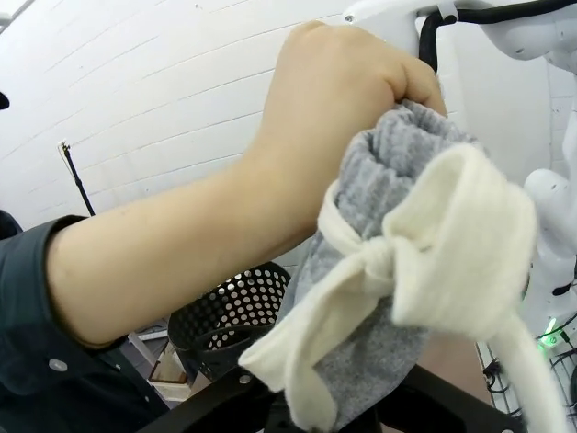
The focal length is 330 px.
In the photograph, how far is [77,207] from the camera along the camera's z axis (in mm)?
2052

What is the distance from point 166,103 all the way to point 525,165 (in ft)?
6.51

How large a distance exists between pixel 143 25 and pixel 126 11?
0.15 metres

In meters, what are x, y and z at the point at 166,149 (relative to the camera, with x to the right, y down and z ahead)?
(-0.688, -0.382, 1.770)

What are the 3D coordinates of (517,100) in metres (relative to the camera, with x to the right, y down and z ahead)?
(1.169, -0.594, 1.336)

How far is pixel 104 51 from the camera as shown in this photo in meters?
1.51

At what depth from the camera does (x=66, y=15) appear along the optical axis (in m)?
1.40

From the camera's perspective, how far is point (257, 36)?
1444 mm

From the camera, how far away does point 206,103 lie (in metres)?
1.63

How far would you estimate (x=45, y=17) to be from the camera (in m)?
1.40

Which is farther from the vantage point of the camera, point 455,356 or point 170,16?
point 170,16

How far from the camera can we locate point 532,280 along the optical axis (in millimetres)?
585

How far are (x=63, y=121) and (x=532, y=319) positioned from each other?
247.7 centimetres

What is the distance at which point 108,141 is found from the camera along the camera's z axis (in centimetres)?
178.6

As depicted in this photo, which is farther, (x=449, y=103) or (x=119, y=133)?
(x=119, y=133)

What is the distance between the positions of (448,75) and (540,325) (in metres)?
1.23

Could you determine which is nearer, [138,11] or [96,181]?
[138,11]
